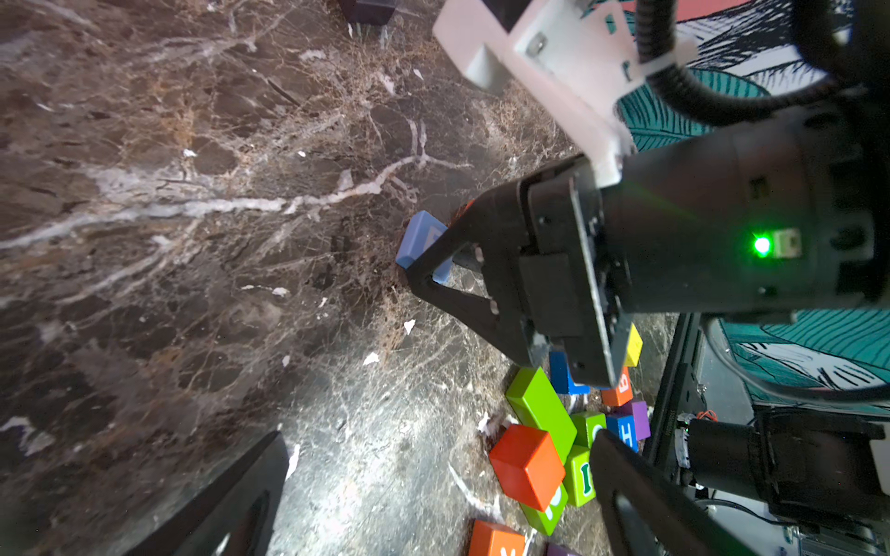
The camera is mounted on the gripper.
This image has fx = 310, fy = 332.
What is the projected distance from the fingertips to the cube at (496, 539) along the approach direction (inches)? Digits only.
1.1

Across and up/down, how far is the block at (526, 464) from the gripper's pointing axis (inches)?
right 2.0; down 3.2

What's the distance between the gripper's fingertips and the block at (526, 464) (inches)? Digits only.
4.2

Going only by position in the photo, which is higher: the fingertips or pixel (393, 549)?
the fingertips

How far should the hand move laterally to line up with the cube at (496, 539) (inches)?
right 1.3

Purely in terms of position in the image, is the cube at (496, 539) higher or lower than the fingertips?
lower

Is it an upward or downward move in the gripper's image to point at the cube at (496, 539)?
down

